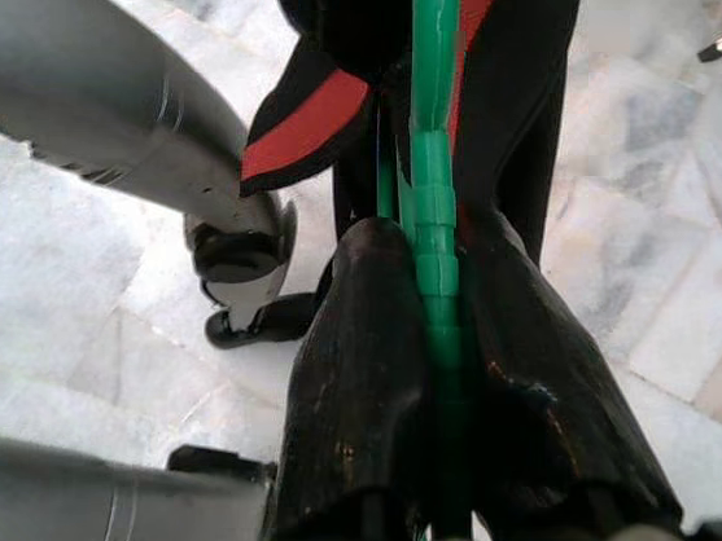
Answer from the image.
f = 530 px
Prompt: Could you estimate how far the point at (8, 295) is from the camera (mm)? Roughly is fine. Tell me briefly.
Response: 801mm or so.

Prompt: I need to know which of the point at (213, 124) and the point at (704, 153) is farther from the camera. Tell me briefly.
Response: The more distant is the point at (704, 153).

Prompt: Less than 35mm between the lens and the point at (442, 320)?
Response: no

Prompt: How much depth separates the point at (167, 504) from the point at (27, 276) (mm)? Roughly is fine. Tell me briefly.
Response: About 551mm further away.

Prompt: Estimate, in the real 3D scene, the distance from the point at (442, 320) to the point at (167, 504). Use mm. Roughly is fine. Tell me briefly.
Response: About 242mm apart.

